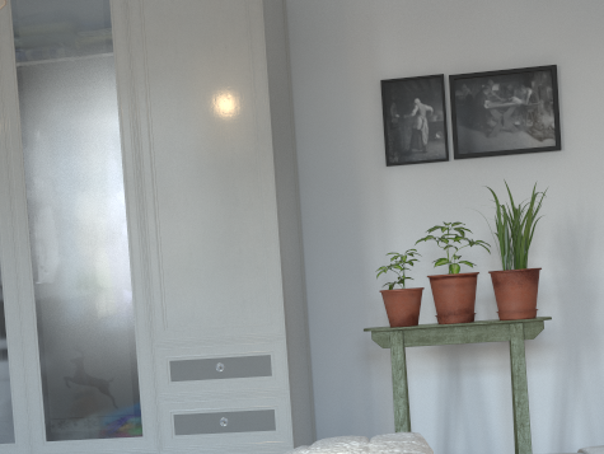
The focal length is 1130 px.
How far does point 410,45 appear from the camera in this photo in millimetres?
4601

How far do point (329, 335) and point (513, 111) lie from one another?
3.75 ft

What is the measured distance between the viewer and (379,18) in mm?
4620

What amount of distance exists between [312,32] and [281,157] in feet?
2.45

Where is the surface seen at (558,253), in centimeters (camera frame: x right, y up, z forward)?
(101, -11, 449)

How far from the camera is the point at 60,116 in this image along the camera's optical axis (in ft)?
22.9

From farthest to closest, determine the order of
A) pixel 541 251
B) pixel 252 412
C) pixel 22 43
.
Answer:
pixel 22 43 → pixel 541 251 → pixel 252 412

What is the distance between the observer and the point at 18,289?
4001 mm

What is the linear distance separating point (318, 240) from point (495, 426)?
103 centimetres

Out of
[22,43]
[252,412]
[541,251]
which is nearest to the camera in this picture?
[252,412]

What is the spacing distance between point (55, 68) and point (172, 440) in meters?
3.58

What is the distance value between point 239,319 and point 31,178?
3.20 meters

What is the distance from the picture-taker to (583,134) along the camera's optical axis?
4495 millimetres

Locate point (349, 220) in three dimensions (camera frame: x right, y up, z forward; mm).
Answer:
(190, 24, 4605)

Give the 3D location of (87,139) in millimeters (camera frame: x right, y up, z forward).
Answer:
(-1279, 518, 6759)

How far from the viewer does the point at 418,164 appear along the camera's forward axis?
4.57 meters

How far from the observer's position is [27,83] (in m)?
7.06

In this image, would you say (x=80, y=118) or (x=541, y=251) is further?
(x=80, y=118)

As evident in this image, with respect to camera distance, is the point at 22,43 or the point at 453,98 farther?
the point at 22,43

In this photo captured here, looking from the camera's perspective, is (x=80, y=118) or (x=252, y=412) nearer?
(x=252, y=412)

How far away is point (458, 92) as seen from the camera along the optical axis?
455 centimetres

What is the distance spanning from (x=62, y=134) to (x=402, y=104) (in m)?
2.92

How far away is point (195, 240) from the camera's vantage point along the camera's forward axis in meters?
3.93
